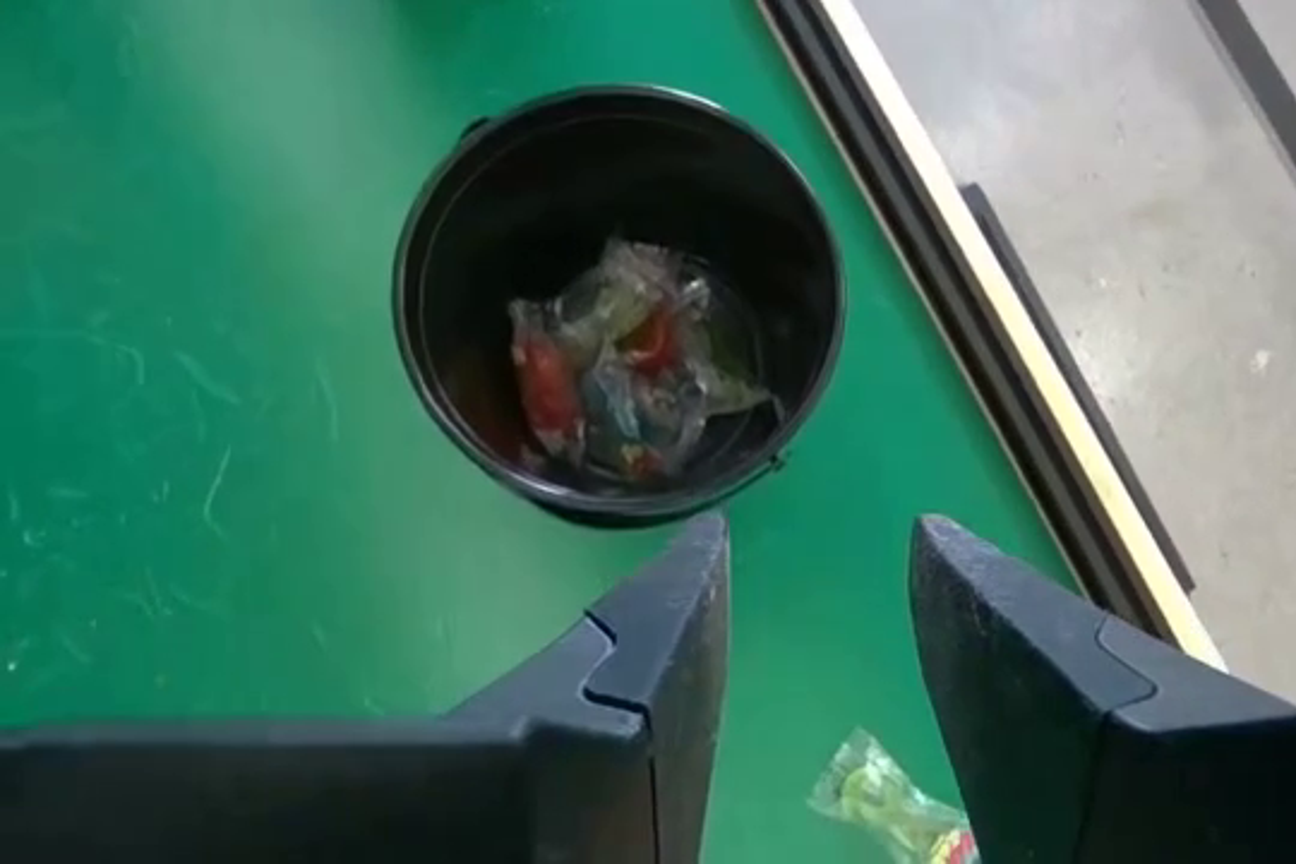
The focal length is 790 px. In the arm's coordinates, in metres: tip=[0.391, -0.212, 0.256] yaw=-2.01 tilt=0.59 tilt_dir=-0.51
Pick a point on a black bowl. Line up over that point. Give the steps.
Black bowl: at (627, 164)
Going straight down, the gripper lands at: (761, 593)
Error right in the picture ≈ -0.056 m
Error up in the picture ≈ 0.161 m
Picture right, in the arm's axes = (cos(yaw), sin(yaw)) = (cos(-2.01), sin(-2.01)) = (-0.425, -0.905)
Picture up, in the arm's axes = (-sin(yaw), cos(yaw)) = (0.905, -0.425)
Move = error right × picture right + error up × picture up = -0.056 × (-0.425, -0.905) + 0.161 × (0.905, -0.425) = (0.170, -0.018) m
New position = tip + move = (0.391, -0.212) + (0.170, -0.018) = (0.561, -0.230) m
Distance to move = √(0.170² + (-0.018)²) = 0.171 m
Lined up before the move (within 0.02 m)? 0.171 ≥ 0.02, so no
